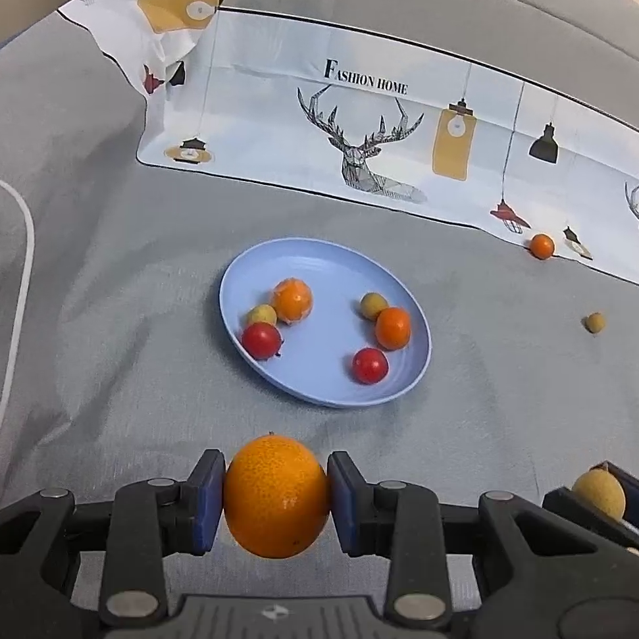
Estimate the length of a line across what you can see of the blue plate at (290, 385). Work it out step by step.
Actual span ≈ 19.9 cm
Edge pixels: (225, 270), (422, 376)
Span in the image = sqrt((422 - 225)^2 + (376 - 270)^2) = 224 px
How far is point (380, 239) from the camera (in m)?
0.562
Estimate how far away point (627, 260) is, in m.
0.704
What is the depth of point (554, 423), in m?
0.433
